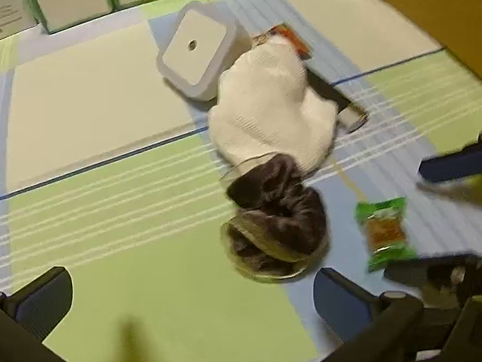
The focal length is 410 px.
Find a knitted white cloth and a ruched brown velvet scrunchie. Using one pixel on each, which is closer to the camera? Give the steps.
Knitted white cloth: pixel (266, 109), depth ≈ 24.2 cm
Ruched brown velvet scrunchie: pixel (278, 232), depth ≈ 18.6 cm
Comparison: 18.6 < 24.2
Closer: ruched brown velvet scrunchie
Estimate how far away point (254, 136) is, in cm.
24.3
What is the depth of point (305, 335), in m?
0.18
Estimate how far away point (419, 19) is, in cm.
33.8
